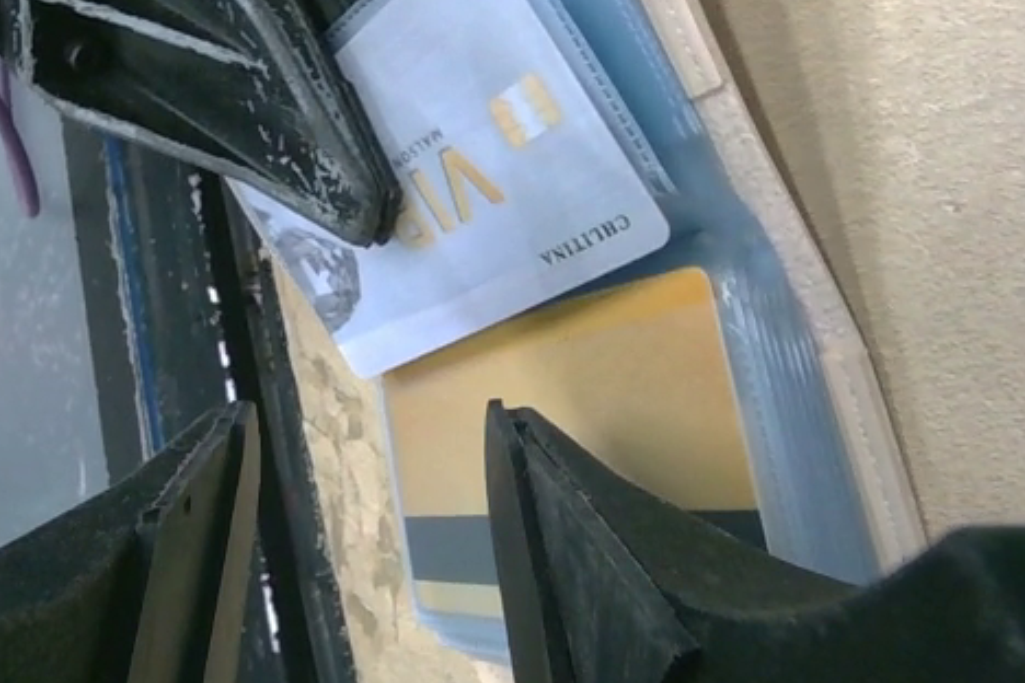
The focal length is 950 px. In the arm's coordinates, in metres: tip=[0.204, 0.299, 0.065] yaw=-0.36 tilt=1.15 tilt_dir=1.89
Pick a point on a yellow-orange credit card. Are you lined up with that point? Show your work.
Yellow-orange credit card: at (579, 390)
Spot straight below the gripper: (610, 413)
Offset right in the image ~ 0.007 m (measured parallel to the ground, though from here the point appears left of the landing spot)
Offset up in the image ~ 0.006 m
Image right, in the arm's axes = (cos(yaw), sin(yaw)) = (cos(-0.36), sin(-0.36)) = (0.936, -0.352)
Image up, in the arm's axes = (-sin(yaw), cos(yaw)) = (0.352, 0.936)
Move = offset right * image right + offset up * image up = 0.007 * (0.936, -0.352) + 0.006 * (0.352, 0.936) = (0.009, 0.003) m
New position = tip + move = (0.204, 0.299) + (0.009, 0.003) = (0.213, 0.302) m
Distance to move = sqrt(0.009**2 + 0.003**2) = 0.009 m
Lined up (within 0.02 m)? 0.009 < 0.02, so yes
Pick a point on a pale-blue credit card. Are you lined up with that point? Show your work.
Pale-blue credit card: at (491, 149)
Spot straight below the gripper: (610, 413)
Offset right in the image ~ 0.012 m (measured parallel to the ground, though from here the point appears left of the landing spot)
Offset up in the image ~ 0.046 m
Image right, in the arm's axes = (cos(yaw), sin(yaw)) = (cos(-0.36), sin(-0.36)) = (0.936, -0.352)
Image up, in the arm's axes = (-sin(yaw), cos(yaw)) = (0.352, 0.936)
Move = offset right * image right + offset up * image up = 0.012 * (0.936, -0.352) + 0.046 * (0.352, 0.936) = (0.027, 0.039) m
New position = tip + move = (0.204, 0.299) + (0.027, 0.039) = (0.231, 0.338) m
Distance to move = sqrt(0.027**2 + 0.039**2) = 0.047 m
Lined up (within 0.02 m)? 0.047 >= 0.02, so no
